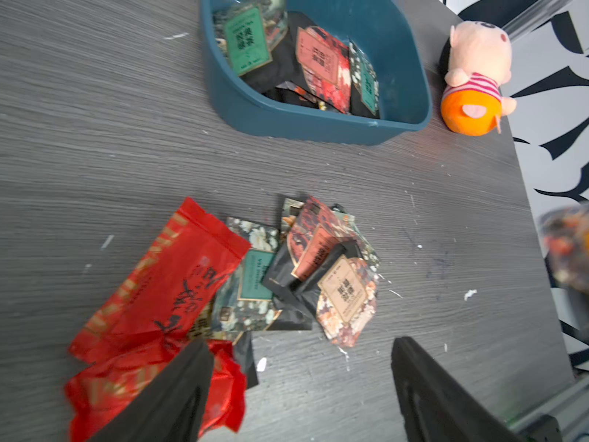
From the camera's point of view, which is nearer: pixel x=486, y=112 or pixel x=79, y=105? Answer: Pixel x=79, y=105
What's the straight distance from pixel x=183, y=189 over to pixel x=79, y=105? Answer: 8.5 cm
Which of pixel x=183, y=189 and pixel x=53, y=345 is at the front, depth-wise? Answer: Pixel x=53, y=345
